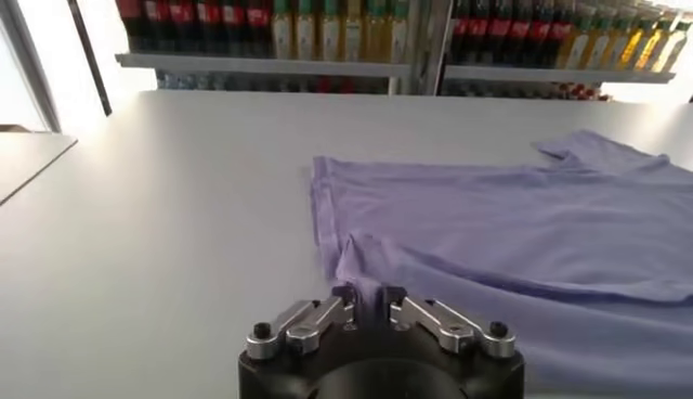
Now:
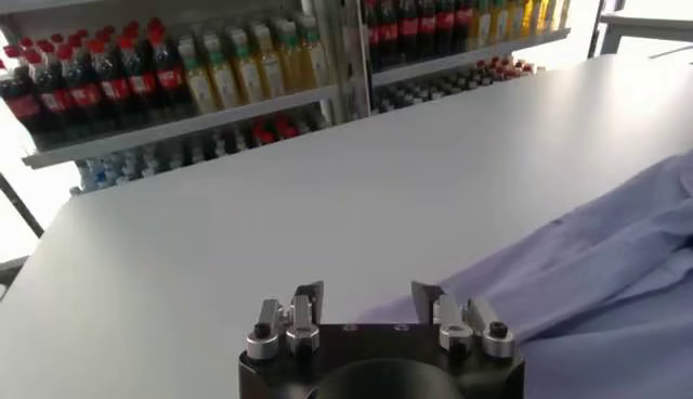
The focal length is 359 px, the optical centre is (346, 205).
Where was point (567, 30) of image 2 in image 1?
[671, 76]
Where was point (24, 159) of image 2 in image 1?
[116, 56]
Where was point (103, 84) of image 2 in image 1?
[198, 5]
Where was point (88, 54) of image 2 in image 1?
out of view
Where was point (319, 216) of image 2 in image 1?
[349, 159]
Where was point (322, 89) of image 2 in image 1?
[395, 66]
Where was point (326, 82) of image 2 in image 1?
[400, 61]
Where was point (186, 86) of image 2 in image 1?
[270, 27]
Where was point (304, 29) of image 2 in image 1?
[394, 2]
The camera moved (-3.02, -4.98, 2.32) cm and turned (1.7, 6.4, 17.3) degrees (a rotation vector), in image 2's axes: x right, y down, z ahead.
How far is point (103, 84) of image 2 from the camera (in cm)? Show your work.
Match in image 1: (198, 5)
Lens distortion: small
Without the rotation = (198, 5) rotated by (-1.7, -6.4, -17.3) degrees = (96, 68)
Parallax in y = 68 − 84 = -16 px
Pixels from centre = 68 − 205 = -137 px
Depth = (focal length × move down − pixels from centre × move ahead) / parallax = (359 × (-4.98) − (-137) × 2.32) / (-16) = (-1787.82 − (-317.84)) / (-16) = -1469.98 / (-16) = 91.9 cm
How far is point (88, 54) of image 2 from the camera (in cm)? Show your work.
Match in image 1: out of view, so can't triangulate
Depth ≈ 93.3 cm
